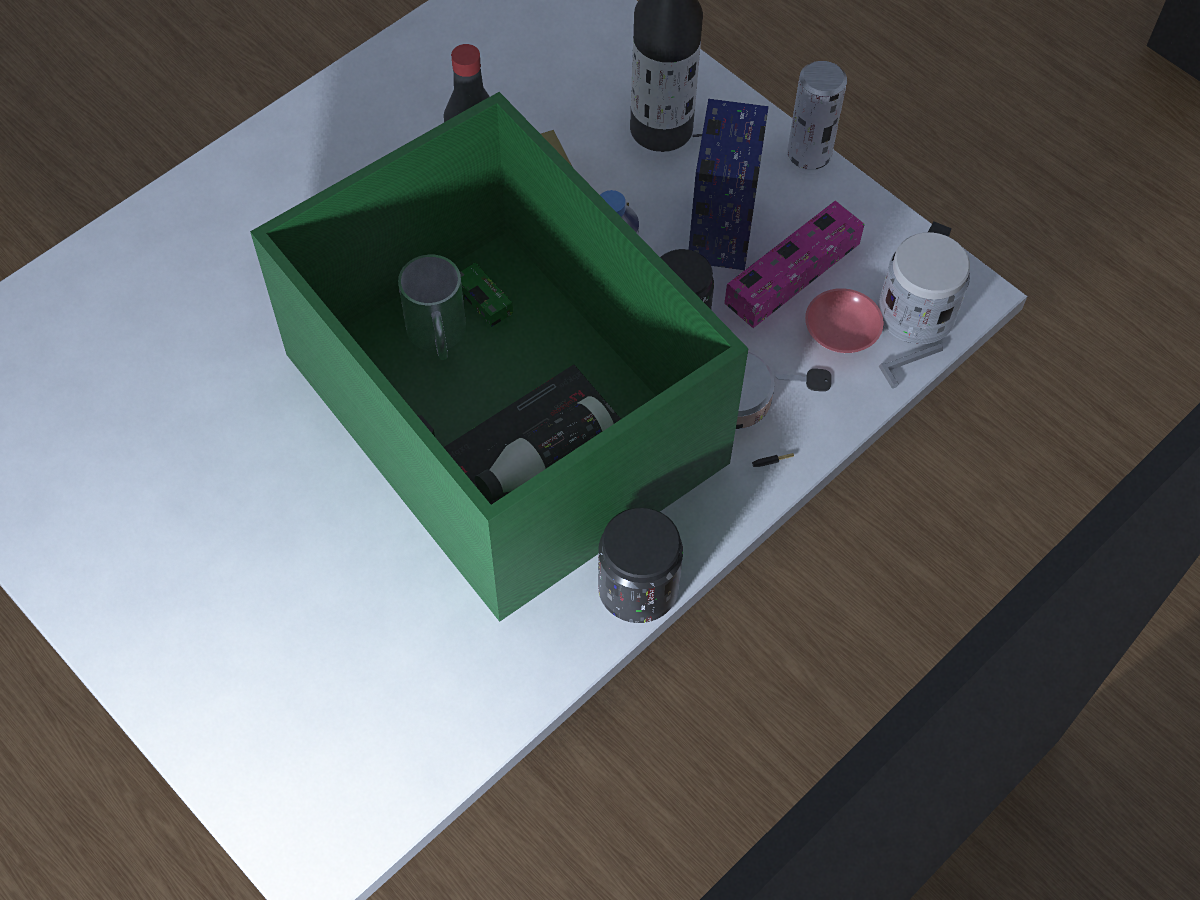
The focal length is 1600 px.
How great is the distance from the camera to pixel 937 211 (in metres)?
2.95

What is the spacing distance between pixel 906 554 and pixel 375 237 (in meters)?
1.24

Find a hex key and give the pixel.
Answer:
(905, 361)

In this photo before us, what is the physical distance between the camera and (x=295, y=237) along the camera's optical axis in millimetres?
1597

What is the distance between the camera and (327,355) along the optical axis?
1.58 m

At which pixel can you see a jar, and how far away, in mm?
(639, 565), 1513 mm

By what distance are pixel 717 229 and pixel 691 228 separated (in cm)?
2.9

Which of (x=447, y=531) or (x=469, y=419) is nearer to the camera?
(x=447, y=531)

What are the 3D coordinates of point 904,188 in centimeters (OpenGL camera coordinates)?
(56.7, 48.7, -297.6)

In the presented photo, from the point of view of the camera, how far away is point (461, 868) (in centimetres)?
233.9

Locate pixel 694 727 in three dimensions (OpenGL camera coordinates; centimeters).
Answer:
(14.5, -42.5, -245.0)

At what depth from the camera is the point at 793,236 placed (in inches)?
70.55

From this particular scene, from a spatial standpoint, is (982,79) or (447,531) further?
(982,79)

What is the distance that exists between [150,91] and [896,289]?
188.4 centimetres

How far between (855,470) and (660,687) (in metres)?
0.51

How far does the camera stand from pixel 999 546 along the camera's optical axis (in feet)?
8.56

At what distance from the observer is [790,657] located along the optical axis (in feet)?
8.23

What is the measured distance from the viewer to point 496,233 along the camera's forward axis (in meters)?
1.82

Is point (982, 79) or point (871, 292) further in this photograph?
point (982, 79)
